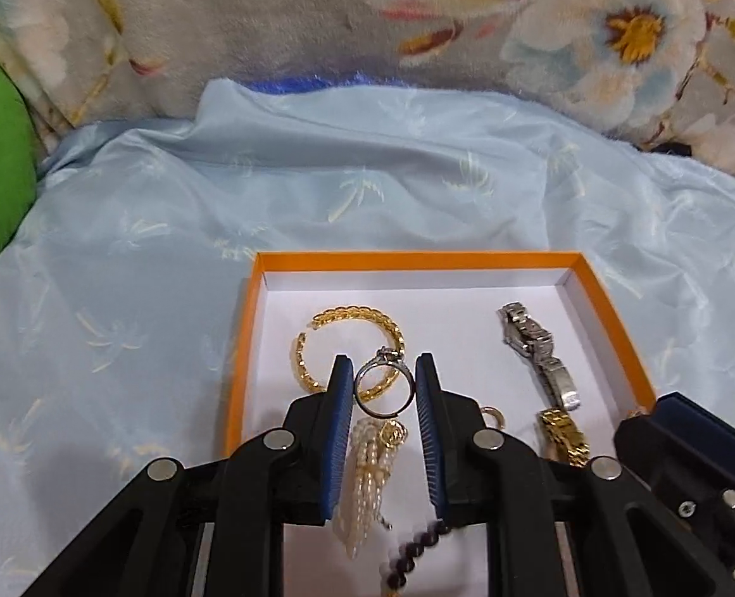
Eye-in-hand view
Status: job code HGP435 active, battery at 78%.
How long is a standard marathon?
A standard marathon is about 42.2 kilometres long.
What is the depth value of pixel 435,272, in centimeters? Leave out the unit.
23
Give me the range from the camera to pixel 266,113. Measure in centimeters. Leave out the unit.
27
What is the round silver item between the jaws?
A ring
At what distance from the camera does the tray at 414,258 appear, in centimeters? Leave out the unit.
22
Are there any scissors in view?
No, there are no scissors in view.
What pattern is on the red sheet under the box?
The sheet is light blue, with pale leafy shapes
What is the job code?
The job code is HGP435.
